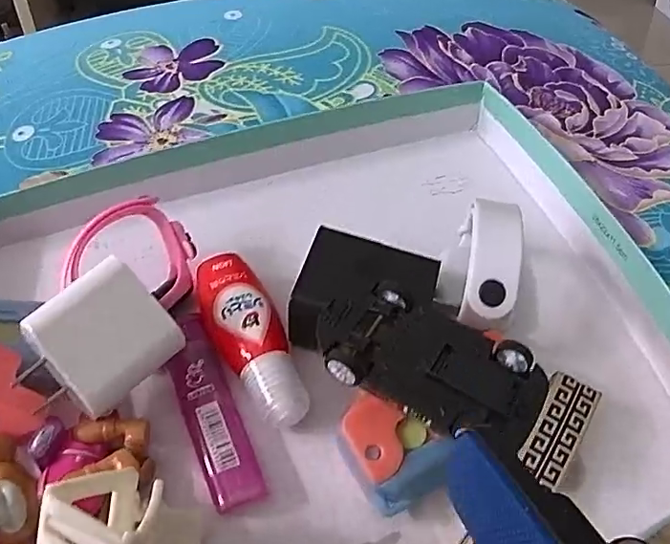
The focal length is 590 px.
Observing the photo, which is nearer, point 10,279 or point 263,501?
point 263,501

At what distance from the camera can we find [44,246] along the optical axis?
0.858 feet

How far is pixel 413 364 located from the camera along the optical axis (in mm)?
172

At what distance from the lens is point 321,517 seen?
0.186m

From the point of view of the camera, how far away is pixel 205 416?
19.7cm

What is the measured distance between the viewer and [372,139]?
30.1 centimetres

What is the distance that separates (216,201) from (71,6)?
1.329m

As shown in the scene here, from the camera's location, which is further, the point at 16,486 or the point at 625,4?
the point at 625,4

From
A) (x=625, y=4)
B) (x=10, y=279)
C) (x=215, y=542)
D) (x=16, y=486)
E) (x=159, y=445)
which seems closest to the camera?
(x=16, y=486)

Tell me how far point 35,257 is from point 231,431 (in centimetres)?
14.1

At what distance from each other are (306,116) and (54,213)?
0.439ft

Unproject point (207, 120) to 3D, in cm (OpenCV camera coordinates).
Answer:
(-7.2, -8.8, 32.5)

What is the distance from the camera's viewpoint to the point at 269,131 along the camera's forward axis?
27.8cm

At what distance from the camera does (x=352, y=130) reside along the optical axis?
0.294m

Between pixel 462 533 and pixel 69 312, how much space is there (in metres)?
0.152

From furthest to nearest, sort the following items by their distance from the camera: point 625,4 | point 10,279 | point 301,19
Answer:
point 625,4
point 301,19
point 10,279

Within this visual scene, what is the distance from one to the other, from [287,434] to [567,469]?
0.330 feet

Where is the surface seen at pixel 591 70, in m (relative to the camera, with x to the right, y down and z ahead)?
(0.187, -0.136, 0.368)

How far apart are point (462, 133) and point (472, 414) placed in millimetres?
197

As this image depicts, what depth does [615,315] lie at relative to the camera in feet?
0.787

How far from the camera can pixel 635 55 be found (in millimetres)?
405

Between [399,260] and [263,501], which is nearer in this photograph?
[263,501]

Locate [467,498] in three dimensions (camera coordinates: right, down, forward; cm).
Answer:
(2.7, 4.3, 10.6)
